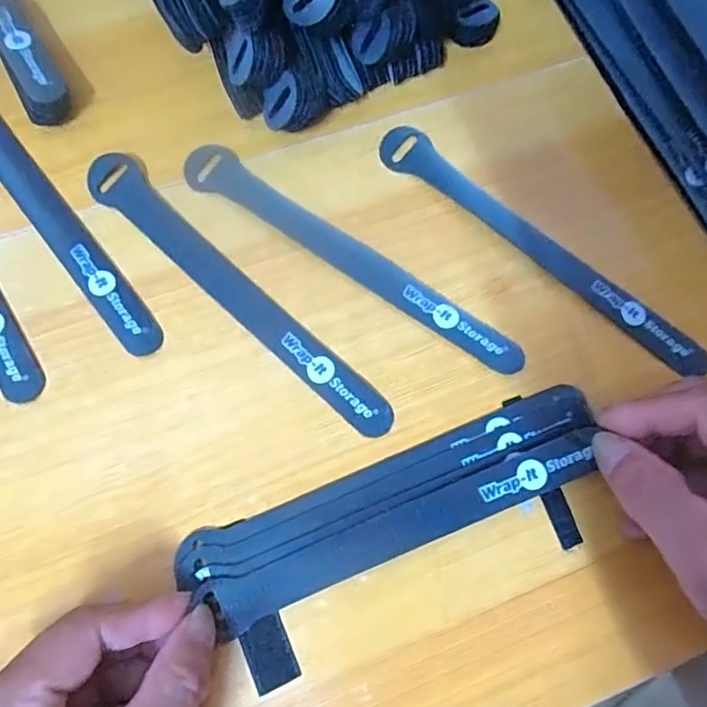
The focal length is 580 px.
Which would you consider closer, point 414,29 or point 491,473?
point 491,473

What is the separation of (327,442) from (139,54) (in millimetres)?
237

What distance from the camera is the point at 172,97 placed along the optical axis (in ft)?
1.029

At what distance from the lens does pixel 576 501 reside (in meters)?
0.267

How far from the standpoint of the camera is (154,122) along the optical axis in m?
0.309

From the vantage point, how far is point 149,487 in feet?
0.870

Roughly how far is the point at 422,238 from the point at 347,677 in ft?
0.684

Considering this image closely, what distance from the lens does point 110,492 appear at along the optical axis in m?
0.265

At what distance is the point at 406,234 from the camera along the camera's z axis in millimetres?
301

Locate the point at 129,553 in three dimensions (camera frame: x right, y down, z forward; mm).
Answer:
(-100, 89, 257)

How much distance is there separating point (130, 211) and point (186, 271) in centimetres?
4.5

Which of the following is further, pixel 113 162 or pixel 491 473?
pixel 113 162

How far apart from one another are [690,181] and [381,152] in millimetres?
164

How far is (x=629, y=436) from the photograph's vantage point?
24.1cm

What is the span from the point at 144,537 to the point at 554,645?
0.617 feet

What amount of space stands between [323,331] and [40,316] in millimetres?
138

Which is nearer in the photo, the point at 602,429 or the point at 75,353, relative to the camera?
the point at 602,429

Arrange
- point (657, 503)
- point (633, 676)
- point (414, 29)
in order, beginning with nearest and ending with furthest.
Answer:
point (657, 503) < point (633, 676) < point (414, 29)

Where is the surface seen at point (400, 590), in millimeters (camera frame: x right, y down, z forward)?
(21, 105, 256)

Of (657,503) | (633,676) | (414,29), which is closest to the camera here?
(657,503)

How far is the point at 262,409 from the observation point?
10.92 inches

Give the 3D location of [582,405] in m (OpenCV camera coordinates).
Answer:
(0.109, 0.025, 0.275)

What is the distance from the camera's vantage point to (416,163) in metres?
0.308
